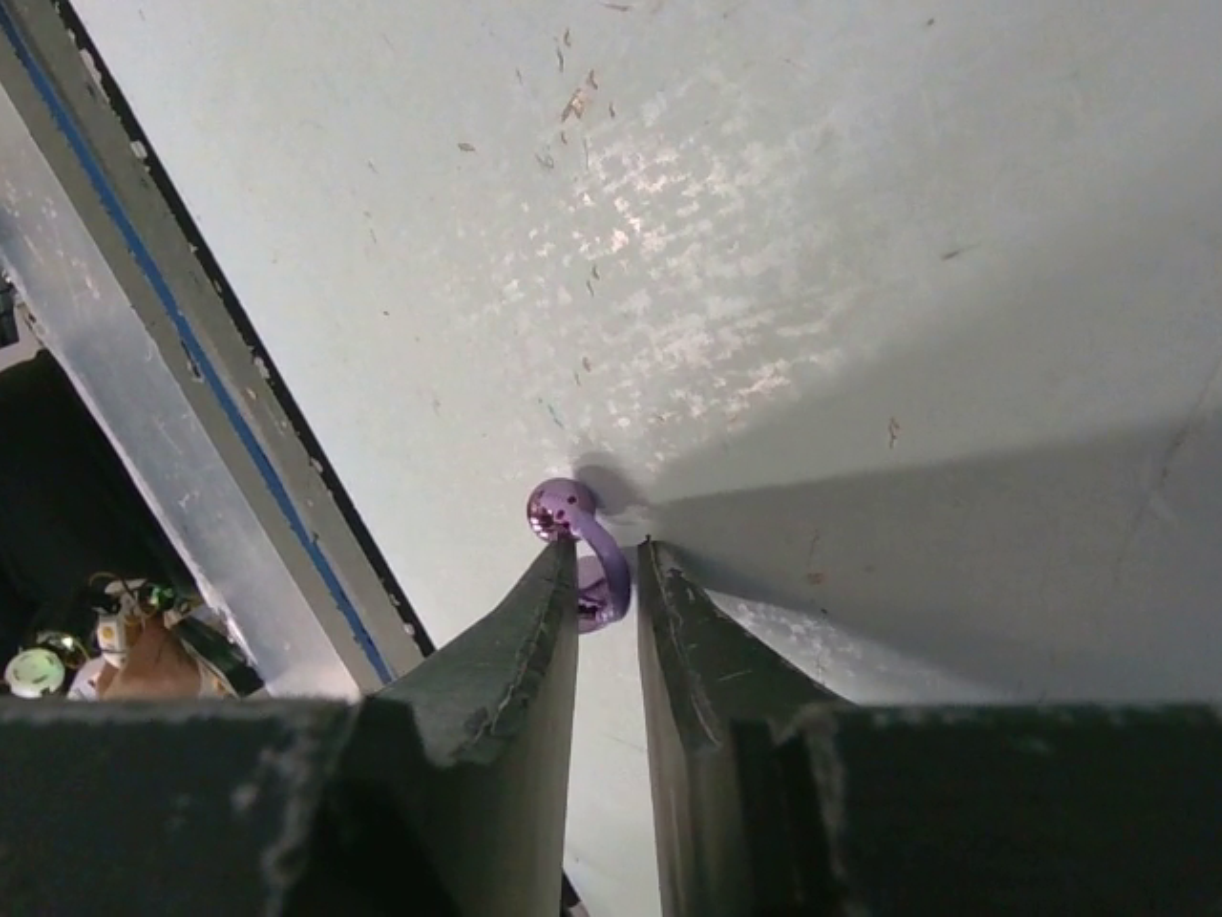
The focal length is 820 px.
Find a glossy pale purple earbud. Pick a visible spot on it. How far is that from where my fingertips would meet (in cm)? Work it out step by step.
Where the fingertips would meet: at (607, 557), depth ≈ 14.9 cm
Glossy pale purple earbud: at (560, 511), depth ≈ 15.5 cm
Ahead = object depth - fingertip depth = 15.5 - 14.9 = 0.6 cm
Right of the fingertips ≈ -0.9 cm
Down from the fingertips ≈ -0.8 cm
Distance = √(ahead² + right² + down²) = √(0.6² + (-0.9)² + (-0.8)²) = 1.3 cm
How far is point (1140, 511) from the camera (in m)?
0.080
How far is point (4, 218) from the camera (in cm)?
52.2
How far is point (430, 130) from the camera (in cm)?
13.7
